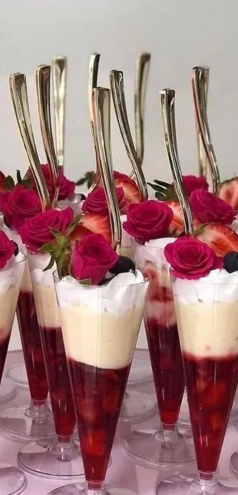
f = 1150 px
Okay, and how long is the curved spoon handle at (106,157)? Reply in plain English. Estimated 10.2 cm.
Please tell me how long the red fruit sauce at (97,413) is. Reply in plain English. Looks like 7.0 cm.
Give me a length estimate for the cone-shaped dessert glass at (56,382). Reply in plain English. Probably 14.5 cm.
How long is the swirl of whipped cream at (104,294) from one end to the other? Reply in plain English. My estimate is 5.2 cm.
